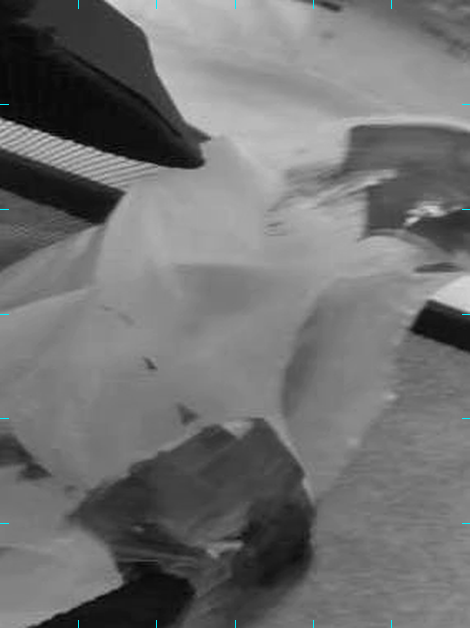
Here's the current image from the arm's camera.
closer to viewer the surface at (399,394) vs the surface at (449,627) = surface at (449,627)
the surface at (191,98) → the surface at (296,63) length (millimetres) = 76
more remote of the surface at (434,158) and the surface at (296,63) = surface at (296,63)
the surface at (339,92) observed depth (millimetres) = 403
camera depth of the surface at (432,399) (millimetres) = 573
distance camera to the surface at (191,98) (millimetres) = 439
